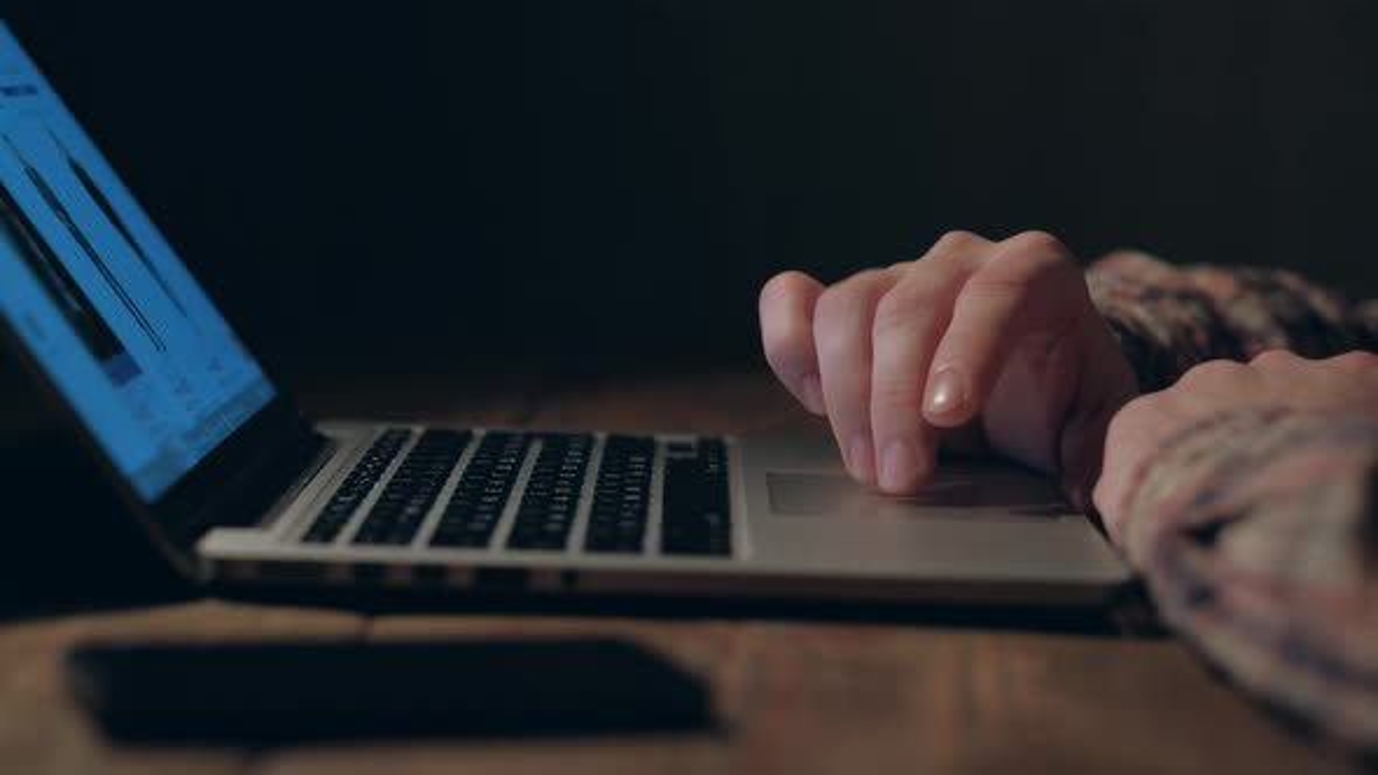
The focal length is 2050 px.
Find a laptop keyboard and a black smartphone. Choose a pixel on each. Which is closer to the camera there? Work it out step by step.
Laptop keyboard: pixel (538, 496), depth ≈ 51.9 cm
Black smartphone: pixel (379, 689), depth ≈ 42.3 cm
Depths: 42.3 < 51.9
Answer: black smartphone
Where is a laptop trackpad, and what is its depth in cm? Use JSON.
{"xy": [923, 503], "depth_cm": 54.0}
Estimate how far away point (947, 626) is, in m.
0.478
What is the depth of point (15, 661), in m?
0.455
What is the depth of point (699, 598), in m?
0.484
